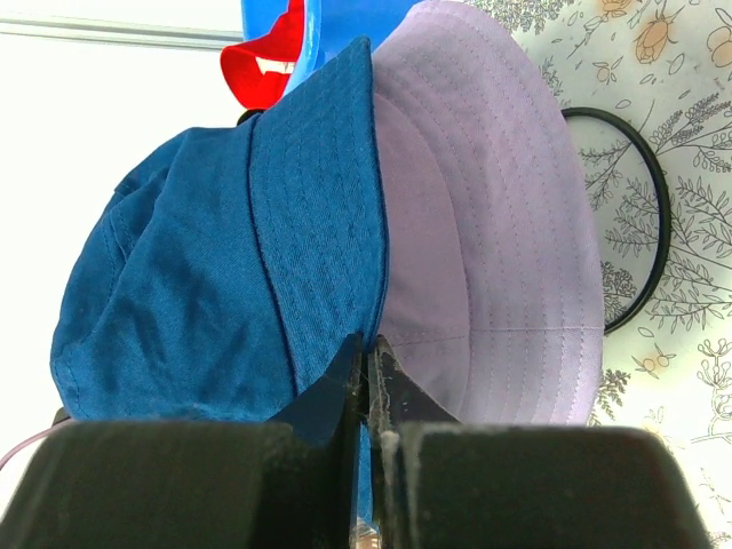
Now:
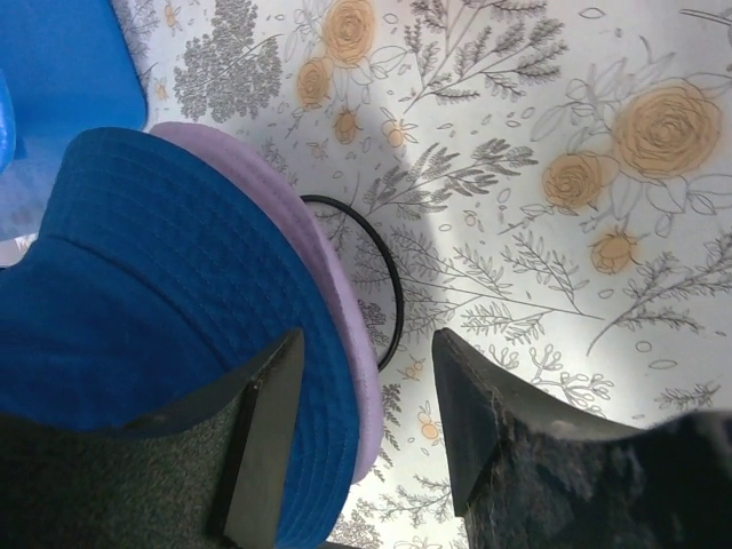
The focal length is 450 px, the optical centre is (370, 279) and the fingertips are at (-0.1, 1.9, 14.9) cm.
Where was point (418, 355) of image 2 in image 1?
[666, 347]
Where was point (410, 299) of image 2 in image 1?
[678, 275]
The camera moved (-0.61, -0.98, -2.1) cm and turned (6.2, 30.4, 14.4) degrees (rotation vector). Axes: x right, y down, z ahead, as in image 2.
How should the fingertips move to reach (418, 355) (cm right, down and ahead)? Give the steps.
Same point in image 1: (666, 347)
Lens distortion: small, but the parallax is too slight for a reliable depth
Depth ≈ 29.4 cm
Right of the camera = (x − centre x) × depth / focal length = (418 − 370) × 29.4 / 450 = 3.1 cm
Down from the camera = (y − centre y) × depth / focal length = (355 − 279) × 29.4 / 450 = 5.0 cm
From the fingertips = (right, down, depth) − fingertips = (3.1, 5.0, 29.4) − (-0.1, 1.9, 14.9) = (3.2, 3.1, 14.5) cm
Between the fingers? no
